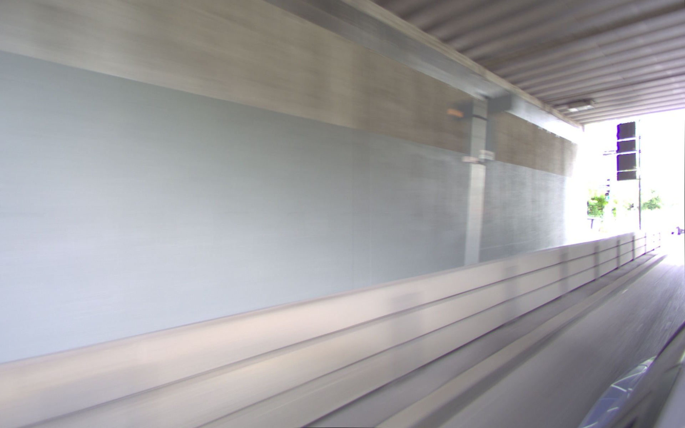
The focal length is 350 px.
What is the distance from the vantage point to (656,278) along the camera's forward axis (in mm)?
7876

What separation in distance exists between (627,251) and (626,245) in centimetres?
20

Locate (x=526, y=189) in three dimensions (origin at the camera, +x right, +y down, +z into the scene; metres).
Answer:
(5.68, -0.59, 10.65)

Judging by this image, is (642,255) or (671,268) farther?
(642,255)

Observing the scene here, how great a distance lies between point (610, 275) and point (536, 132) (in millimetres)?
5227

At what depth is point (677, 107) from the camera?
41.5ft

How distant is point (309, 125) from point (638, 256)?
35.1 ft

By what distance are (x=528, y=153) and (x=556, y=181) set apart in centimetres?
253

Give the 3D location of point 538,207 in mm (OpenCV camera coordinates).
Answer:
(6336, -83, 11206)

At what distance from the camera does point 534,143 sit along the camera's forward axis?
36.1 feet

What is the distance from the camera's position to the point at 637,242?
985 centimetres

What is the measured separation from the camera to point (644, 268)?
27.7ft

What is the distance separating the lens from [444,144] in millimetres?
7562

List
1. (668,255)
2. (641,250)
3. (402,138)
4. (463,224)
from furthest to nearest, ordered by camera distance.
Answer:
(668,255)
(641,250)
(463,224)
(402,138)

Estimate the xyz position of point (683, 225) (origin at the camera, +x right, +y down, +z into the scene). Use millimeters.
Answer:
(26814, 1164, 27464)

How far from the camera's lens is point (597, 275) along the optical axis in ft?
22.8

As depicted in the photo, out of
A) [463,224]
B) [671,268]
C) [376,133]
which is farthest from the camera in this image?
[671,268]

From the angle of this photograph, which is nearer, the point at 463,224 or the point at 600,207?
the point at 463,224

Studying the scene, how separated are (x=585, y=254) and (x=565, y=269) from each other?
117cm

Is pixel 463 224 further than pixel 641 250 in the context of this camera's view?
No

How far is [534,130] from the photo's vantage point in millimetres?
10994

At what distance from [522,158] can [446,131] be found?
13.5ft

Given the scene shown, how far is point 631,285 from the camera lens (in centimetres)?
704
